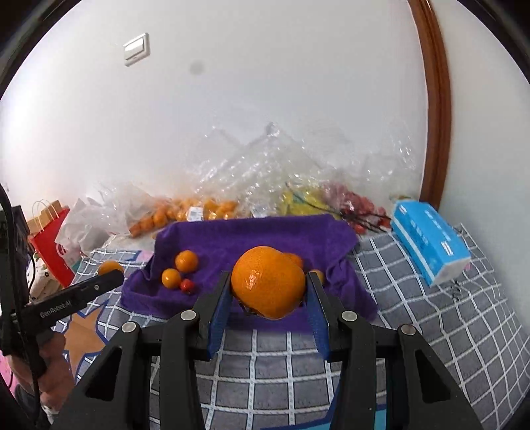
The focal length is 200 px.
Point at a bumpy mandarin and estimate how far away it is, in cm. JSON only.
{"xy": [268, 281], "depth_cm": 9.8}
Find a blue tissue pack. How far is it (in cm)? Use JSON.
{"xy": [431, 241], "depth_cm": 23.4}
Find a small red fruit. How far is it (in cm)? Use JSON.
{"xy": [186, 284], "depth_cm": 28.5}
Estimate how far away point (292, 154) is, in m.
0.385
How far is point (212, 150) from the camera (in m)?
0.416
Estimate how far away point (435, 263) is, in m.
0.219
